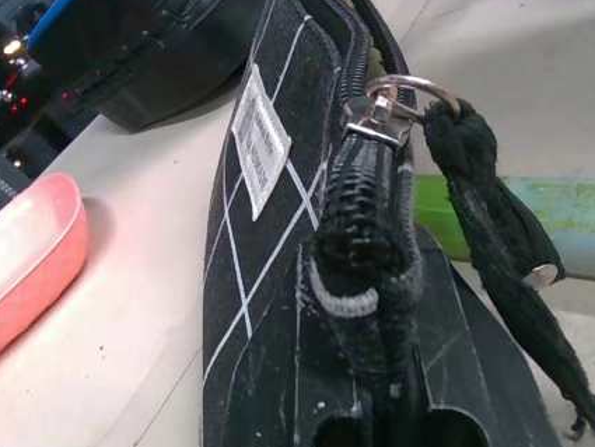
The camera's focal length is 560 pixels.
checking depth order, the spot at <384, 46> or the spot at <466, 210> nearer the camera? -> From the camera's viewpoint, the closer of the spot at <384, 46> and the spot at <466, 210> is the spot at <466, 210>.
depth from camera for the spot at <322, 23> -> The camera is separated from the spot at <322, 23> by 0.127 metres.
How far back from the lens is the spot at <81, 77>? -> Measured from the camera, the spot at <81, 77> is 0.412 metres away.
